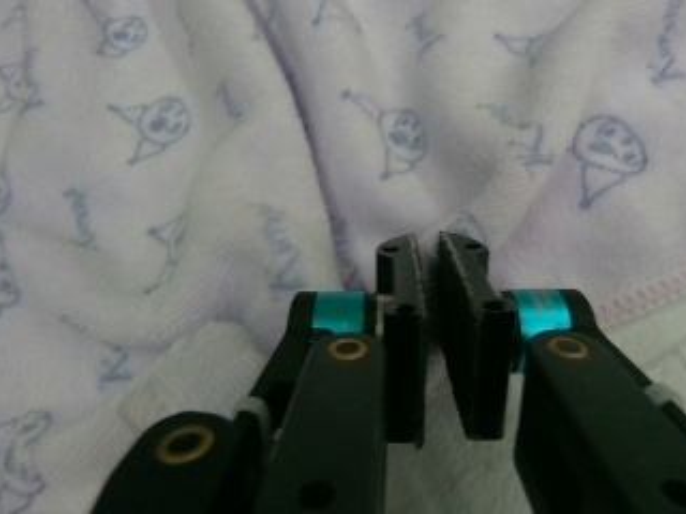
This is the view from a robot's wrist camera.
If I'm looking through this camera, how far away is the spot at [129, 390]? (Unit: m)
0.102 meters

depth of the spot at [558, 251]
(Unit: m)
0.110 meters

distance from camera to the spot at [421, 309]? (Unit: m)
0.078 meters

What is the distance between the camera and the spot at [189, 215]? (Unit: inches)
5.0 inches

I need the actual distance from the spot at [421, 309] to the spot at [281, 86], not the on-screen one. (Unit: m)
0.102 meters

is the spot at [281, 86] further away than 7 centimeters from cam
yes

